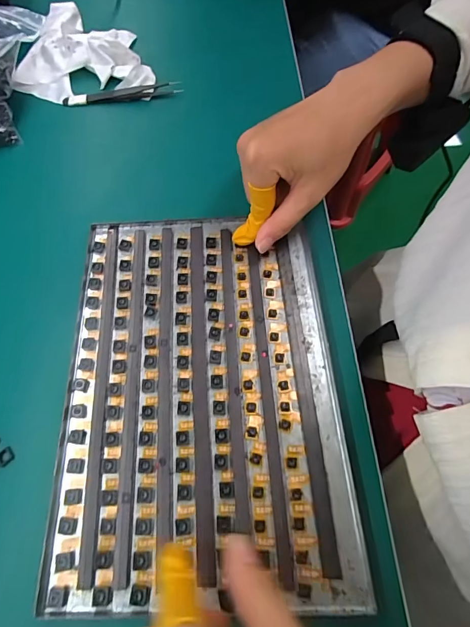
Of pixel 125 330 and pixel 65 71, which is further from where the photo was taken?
pixel 65 71

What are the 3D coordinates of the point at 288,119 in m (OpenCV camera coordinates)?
(0.038, -0.139, 0.270)

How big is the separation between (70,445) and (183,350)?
93mm

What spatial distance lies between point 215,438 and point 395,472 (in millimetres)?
134

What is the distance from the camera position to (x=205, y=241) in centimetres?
32.9

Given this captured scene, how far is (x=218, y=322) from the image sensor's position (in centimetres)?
30.4

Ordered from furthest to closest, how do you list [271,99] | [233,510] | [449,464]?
[271,99], [233,510], [449,464]

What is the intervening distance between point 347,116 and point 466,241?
117 millimetres

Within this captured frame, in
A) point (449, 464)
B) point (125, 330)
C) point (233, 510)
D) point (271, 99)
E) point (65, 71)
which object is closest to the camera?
point (449, 464)

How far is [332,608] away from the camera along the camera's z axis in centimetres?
25.3

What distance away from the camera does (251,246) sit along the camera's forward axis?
12.76 inches

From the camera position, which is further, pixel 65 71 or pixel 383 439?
pixel 65 71

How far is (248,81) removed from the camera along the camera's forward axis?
1.904ft

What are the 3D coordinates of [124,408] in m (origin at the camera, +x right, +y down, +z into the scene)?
(-0.076, 0.061, 0.284)

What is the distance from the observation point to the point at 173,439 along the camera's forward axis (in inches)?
10.98

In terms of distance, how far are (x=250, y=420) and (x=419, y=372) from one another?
4.31 inches

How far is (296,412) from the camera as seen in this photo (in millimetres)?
285

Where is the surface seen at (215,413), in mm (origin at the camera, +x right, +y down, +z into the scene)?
(-15, 62, 283)

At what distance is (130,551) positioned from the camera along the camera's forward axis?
258 mm

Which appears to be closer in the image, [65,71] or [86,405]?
[86,405]

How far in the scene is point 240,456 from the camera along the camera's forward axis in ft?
0.91

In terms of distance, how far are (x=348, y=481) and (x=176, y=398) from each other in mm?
116

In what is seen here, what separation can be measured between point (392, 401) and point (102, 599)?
218 mm
